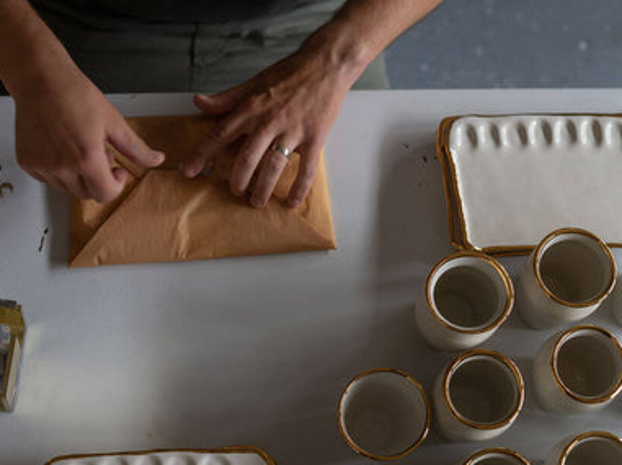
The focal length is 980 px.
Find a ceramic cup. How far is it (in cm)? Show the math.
Location: (464, 301)
Edge pixels: (428, 341), (497, 261)
Size in the image = sqrt((497 - 428)^2 + (341 - 261)^2) = 106 px
True size ≈ 9.5 cm
Depth = focal length * true size / size in the image = 980 * 9.5 / 106 = 87.8 cm
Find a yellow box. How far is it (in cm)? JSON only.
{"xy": [0, 356], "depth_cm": 89.7}
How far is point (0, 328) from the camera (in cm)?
90.6
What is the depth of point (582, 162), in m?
0.959
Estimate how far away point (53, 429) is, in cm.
89.6
